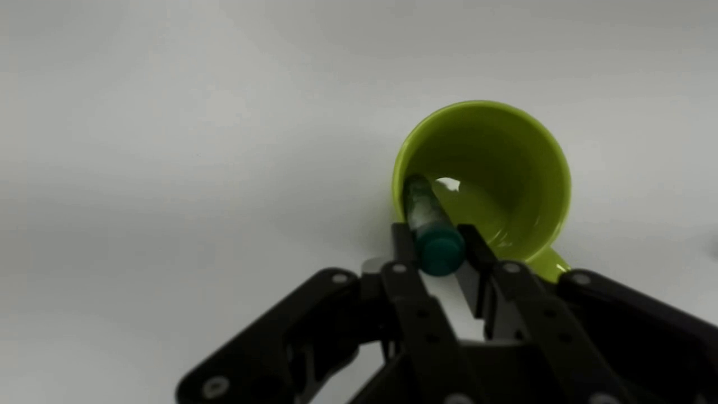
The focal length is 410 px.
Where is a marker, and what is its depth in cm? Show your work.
Location: (427, 219)
Edge pixels: (411, 231), (449, 220)
Span in pixels = √((449 − 411)² + (231 − 220)²) = 40 px
True span ≈ 1.5 cm
Depth = focal length × true span / span in pixels = 410 × 1.5 / 40 = 15.4 cm
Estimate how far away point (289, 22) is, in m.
0.312
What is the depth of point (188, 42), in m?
0.317
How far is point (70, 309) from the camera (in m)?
0.306
